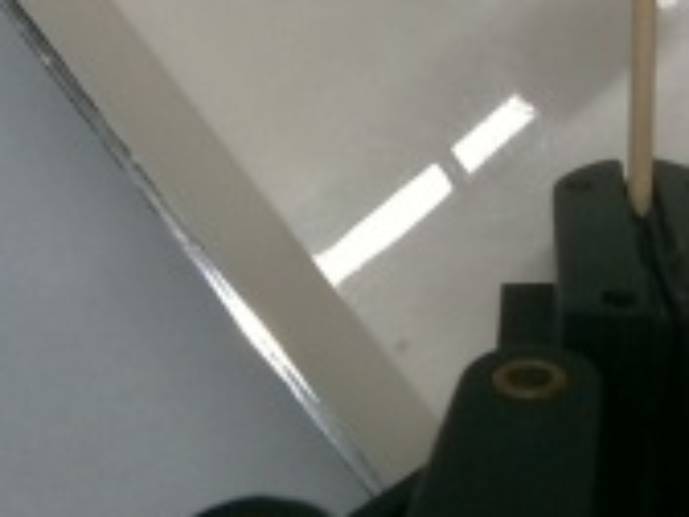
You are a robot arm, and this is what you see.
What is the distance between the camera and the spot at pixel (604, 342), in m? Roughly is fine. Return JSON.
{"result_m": 0.08}

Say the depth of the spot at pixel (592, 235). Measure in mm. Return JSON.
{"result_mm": 85}

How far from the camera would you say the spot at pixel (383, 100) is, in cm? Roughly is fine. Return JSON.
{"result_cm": 12}

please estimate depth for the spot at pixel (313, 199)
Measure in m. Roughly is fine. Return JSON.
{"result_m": 0.12}

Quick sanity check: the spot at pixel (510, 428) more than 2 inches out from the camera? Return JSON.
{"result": true}

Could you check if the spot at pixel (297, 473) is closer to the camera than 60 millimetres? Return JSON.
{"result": false}

